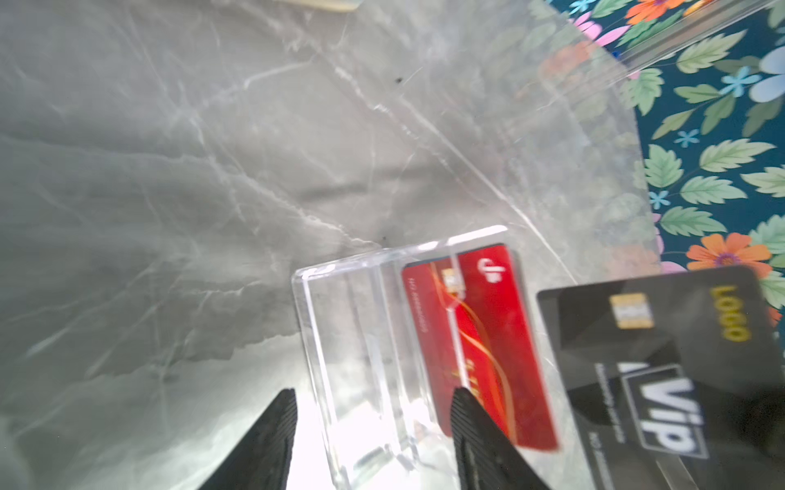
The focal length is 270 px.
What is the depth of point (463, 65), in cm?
25.5
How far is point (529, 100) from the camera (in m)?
0.317
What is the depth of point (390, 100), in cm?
19.9
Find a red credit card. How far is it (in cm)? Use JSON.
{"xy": [470, 317], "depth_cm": 13.0}
